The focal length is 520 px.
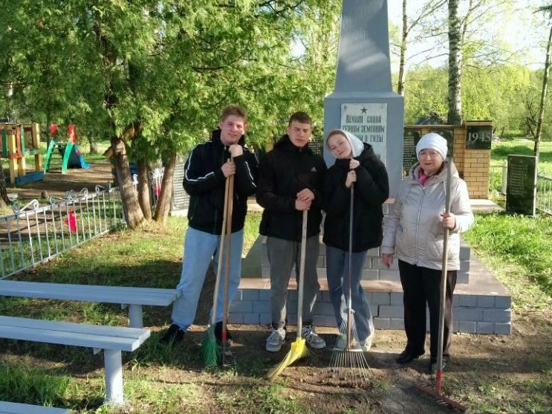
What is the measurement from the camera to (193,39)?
5.77 meters

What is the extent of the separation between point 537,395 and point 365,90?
253 centimetres

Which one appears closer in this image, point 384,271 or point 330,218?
point 330,218

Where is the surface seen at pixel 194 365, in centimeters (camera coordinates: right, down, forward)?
(-53, 103, 346)

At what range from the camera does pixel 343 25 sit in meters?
4.25

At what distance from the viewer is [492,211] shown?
8973 mm

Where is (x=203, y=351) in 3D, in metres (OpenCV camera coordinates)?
(-0.47, 0.95, 3.49)

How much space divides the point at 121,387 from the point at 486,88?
64.2ft

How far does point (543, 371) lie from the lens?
334cm

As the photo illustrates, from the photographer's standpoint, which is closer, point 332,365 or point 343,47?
point 332,365

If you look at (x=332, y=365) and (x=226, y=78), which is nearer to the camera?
(x=332, y=365)

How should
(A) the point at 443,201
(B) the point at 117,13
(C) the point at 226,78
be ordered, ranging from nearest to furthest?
(A) the point at 443,201 < (B) the point at 117,13 < (C) the point at 226,78

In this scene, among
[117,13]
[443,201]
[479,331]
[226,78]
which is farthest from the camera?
[226,78]

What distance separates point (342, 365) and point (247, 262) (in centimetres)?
172

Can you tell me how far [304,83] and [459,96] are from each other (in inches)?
230

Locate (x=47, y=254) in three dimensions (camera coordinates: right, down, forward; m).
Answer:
(-2.58, 0.53, 5.98)

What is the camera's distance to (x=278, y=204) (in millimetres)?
3272

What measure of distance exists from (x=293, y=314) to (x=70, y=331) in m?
1.65

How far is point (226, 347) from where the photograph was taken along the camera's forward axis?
354cm

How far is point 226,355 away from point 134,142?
3763 millimetres

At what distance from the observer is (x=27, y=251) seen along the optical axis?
6457 mm

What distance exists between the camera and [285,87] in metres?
6.57

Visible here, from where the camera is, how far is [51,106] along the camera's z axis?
551cm
